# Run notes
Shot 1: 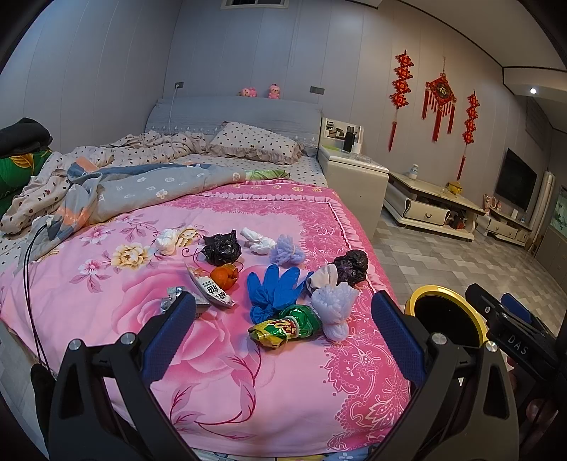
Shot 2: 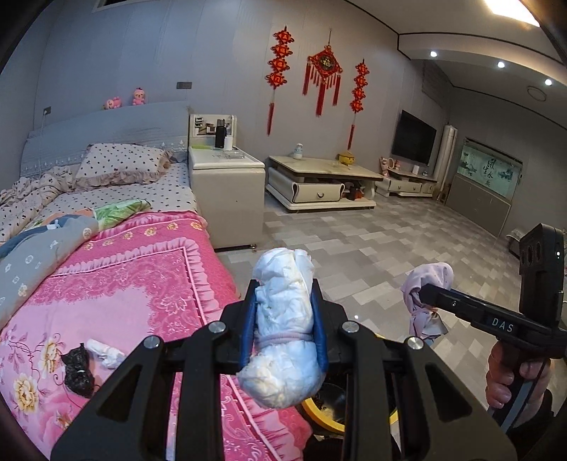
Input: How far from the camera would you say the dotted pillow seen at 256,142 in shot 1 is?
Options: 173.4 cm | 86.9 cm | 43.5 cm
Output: 173.4 cm
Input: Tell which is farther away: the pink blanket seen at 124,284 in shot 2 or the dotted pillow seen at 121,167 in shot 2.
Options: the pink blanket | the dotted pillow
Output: the dotted pillow
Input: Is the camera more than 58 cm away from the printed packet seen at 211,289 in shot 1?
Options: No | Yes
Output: No
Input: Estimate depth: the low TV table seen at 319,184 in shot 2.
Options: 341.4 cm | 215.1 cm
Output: 215.1 cm
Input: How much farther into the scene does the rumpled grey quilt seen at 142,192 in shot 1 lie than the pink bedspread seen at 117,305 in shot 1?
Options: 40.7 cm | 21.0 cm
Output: 40.7 cm
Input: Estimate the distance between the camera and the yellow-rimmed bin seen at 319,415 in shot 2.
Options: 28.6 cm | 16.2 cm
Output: 28.6 cm
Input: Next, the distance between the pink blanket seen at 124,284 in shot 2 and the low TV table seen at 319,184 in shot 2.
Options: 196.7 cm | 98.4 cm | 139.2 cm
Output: 196.7 cm
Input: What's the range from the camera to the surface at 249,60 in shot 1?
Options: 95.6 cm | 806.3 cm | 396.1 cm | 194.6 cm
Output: 194.6 cm
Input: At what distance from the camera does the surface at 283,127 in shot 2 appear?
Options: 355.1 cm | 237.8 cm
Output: 237.8 cm
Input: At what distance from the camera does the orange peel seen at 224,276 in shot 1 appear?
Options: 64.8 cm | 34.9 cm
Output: 34.9 cm
